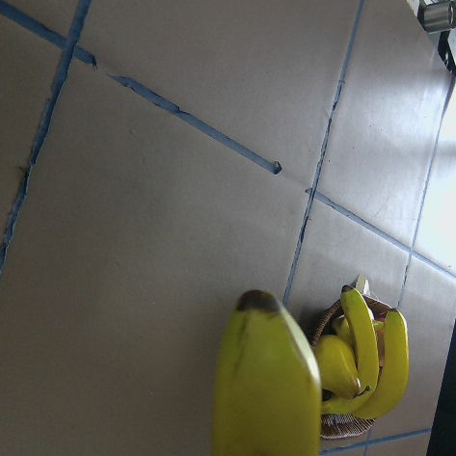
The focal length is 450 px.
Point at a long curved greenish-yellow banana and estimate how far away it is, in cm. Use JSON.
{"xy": [268, 383], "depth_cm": 17.6}
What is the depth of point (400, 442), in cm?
101.7
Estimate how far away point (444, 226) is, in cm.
105.7
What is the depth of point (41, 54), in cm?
35.7
